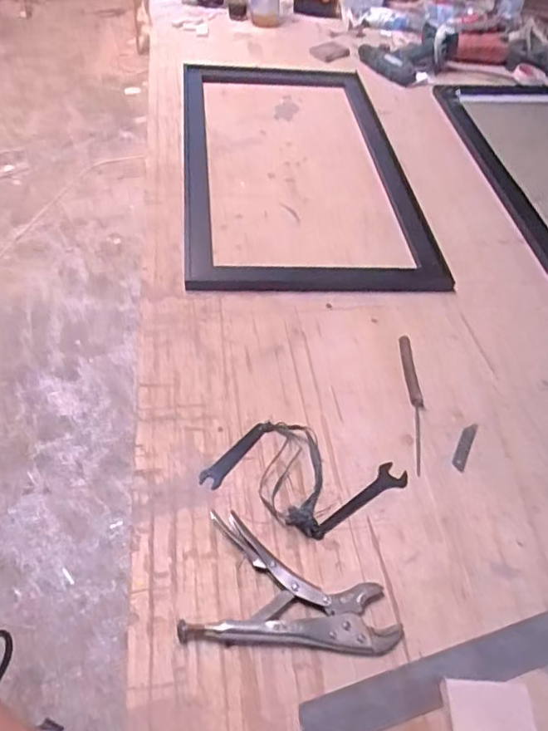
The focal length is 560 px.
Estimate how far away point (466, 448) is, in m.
0.758
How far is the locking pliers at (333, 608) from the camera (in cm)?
60.1
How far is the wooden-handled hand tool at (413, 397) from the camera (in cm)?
78.9
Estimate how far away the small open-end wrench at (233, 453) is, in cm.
71.0
